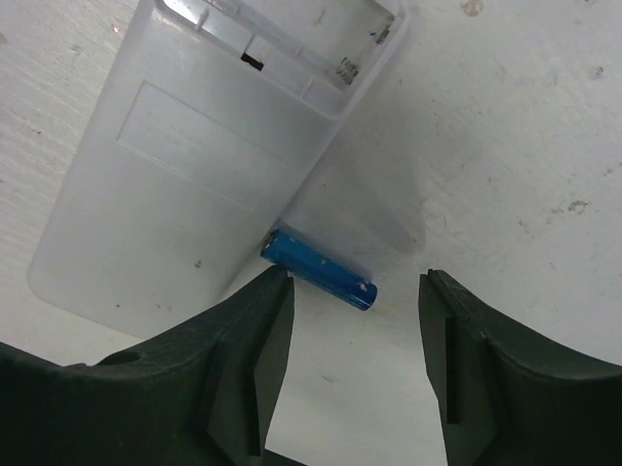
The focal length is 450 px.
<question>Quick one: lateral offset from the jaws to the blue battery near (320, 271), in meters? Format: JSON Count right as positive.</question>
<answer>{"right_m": -0.011}</answer>
